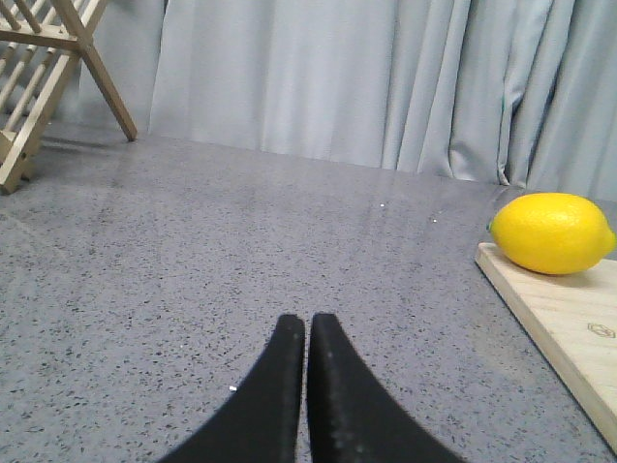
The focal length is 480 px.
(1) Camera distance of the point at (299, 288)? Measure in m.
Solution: It's about 0.358 m away.
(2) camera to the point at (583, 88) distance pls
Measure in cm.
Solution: It's about 71.6 cm away.
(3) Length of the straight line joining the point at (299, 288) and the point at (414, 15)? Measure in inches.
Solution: Just about 20.7 in.
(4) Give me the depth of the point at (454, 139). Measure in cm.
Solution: The depth is 76.2 cm.
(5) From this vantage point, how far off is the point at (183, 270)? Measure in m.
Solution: I'd say 0.360 m.
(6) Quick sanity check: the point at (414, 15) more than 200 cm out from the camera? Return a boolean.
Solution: false
